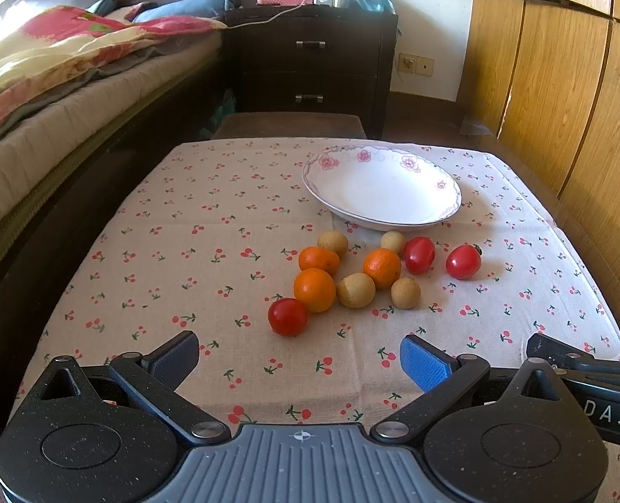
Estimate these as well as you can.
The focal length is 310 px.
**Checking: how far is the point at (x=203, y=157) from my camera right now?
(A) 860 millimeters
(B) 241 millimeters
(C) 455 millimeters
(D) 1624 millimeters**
C

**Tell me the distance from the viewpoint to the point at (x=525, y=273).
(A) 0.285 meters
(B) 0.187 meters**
A

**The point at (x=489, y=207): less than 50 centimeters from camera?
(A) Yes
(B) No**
A

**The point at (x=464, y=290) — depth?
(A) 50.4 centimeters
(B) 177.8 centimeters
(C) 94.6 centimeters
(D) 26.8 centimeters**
D

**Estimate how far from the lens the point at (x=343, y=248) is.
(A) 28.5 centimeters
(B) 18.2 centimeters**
A

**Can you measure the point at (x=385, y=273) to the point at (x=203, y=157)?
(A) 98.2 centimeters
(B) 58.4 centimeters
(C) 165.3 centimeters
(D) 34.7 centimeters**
D

